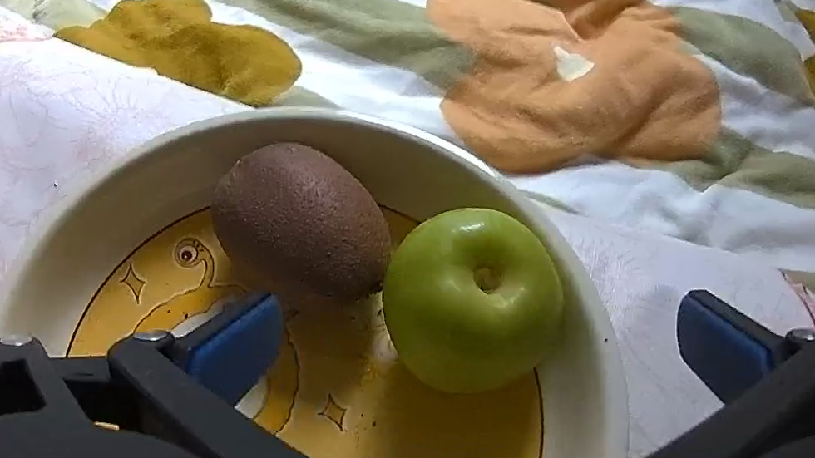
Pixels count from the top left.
### Does the green apple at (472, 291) measure wider than 0.8 inches?
yes

### in this photo, which way does the bowl at (125, 257) have to slide to end up at the green apple: right or left?
right

